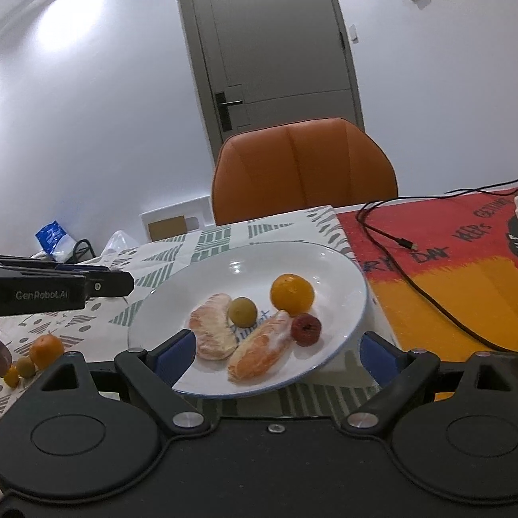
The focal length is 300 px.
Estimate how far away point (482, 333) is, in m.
0.203
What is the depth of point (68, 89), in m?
1.318
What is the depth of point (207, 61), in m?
1.365
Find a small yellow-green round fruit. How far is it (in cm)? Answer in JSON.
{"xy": [242, 311], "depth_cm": 25.6}
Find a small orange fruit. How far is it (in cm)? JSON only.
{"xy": [47, 351], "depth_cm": 24.2}
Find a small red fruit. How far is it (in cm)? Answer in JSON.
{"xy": [306, 328], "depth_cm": 22.2}
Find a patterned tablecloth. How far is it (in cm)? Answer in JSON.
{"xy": [171, 255], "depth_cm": 45.5}
